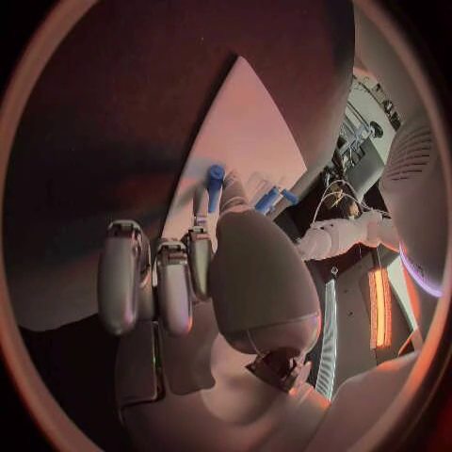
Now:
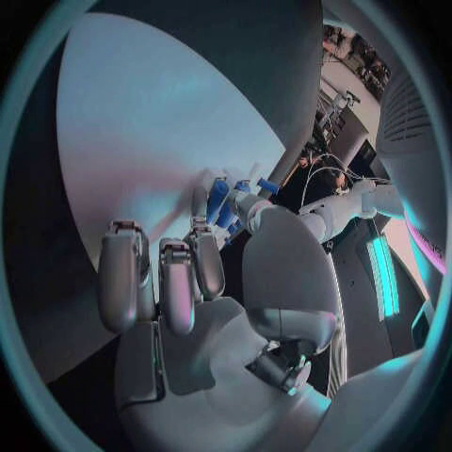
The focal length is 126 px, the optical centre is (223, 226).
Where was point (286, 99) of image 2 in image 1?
[315, 130]
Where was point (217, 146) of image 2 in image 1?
[267, 156]
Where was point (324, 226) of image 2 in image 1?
[330, 244]
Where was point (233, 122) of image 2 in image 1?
[279, 143]
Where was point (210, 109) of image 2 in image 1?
[271, 133]
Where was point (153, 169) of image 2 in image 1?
[234, 158]
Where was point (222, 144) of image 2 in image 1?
[269, 155]
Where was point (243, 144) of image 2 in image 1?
[280, 158]
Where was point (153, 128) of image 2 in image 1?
[243, 135]
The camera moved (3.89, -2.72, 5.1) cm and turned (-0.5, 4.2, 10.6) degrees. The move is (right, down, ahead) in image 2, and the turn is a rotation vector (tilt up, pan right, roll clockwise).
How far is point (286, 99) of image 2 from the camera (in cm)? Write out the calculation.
Match in image 1: (315, 130)
Lens distortion: too large to triangulate
Depth by eye ≈ 13.6 cm
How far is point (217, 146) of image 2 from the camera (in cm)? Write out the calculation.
Match in image 1: (267, 156)
Lens distortion: too large to triangulate
Depth by eye ≈ 11.0 cm
